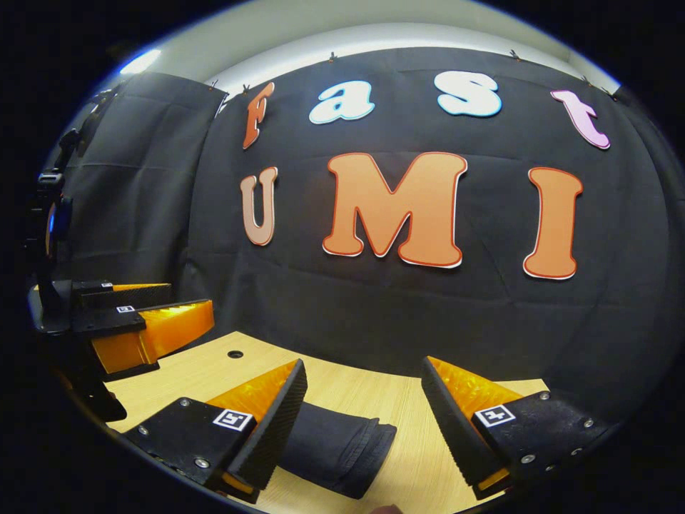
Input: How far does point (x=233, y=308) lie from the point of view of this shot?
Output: 877 mm
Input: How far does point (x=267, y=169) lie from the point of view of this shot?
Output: 739 mm
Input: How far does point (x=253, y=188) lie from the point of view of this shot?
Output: 785 mm
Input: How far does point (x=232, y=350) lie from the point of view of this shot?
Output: 690 mm
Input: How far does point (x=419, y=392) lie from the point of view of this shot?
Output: 486 mm
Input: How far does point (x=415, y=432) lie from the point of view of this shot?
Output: 332 mm
